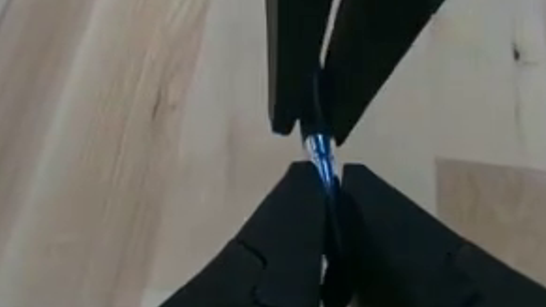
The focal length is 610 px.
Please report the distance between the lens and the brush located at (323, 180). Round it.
approx. 0.10 m
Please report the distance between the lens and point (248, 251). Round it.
approx. 0.07 m
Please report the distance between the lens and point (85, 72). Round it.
approx. 0.22 m
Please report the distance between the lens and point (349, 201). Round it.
approx. 0.09 m
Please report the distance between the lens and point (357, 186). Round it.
approx. 0.10 m
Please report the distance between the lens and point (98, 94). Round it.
approx. 0.22 m
